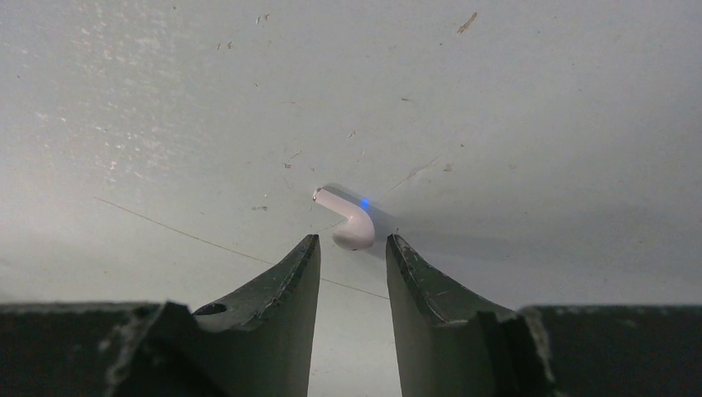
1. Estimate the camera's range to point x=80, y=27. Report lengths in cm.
Its depth is about 14.1 cm.
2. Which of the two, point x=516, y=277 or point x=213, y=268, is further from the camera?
I'd go with point x=213, y=268.
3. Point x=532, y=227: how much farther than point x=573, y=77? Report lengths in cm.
Looks like 2.6 cm.
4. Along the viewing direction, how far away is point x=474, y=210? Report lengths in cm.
Its depth is about 14.0 cm.
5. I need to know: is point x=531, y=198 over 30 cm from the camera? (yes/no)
no
